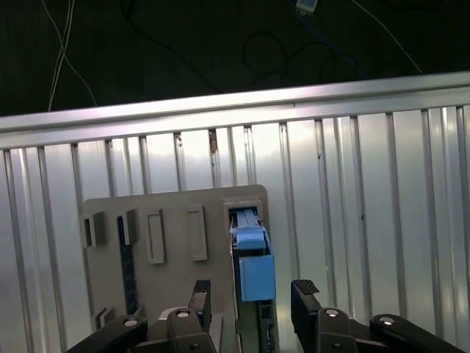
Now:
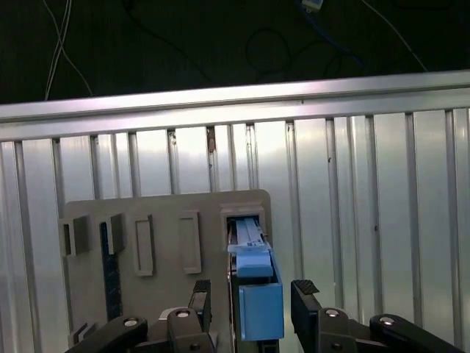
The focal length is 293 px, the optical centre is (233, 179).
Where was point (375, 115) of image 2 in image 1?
[359, 116]
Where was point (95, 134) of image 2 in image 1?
[109, 138]
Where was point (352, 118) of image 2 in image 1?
[339, 118]
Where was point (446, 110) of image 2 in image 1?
[422, 110]
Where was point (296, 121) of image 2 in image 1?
[288, 123]
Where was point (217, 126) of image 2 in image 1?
[218, 129]
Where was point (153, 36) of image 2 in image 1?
[153, 41]
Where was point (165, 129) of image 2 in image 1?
[172, 132]
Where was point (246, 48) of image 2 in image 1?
[243, 51]
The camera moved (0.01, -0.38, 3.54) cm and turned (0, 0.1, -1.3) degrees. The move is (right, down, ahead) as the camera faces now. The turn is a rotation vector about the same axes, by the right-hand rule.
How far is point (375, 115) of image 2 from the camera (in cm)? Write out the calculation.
In image 1: (359, 116)
Lens distortion: small
Without the rotation = (359, 116) rotated by (0, -0.1, 1.3) degrees = (360, 119)
Parallax in x = 360 − 375 = -15 px
Pixels from centre = 360 − 233 = 127 px
Depth = (focal length × move right − pixels from centre × move ahead) ÷ parallax = (293 × 0.01 − 127 × 3.54) ÷ (-15) = (2.93 − 449.58) ÷ (-15) = -446.65 ÷ (-15) = 29.8 cm
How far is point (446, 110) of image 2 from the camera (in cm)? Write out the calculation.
In image 1: (422, 110)
Lens distortion: small
Without the rotation = (422, 110) rotated by (0, -0.1, 1.3) degrees = (423, 114)
Parallax in x = 423 − 446 = -23 px
Pixels from centre = 423 − 233 = 190 px
Depth = (focal length × move right − pixels from centre × move ahead) ÷ parallax = (293 × 0.01 − 190 × 3.54) ÷ (-23) = (2.93 − 672.6) ÷ (-23) = -669.67 ÷ (-23) = 29.1 cm
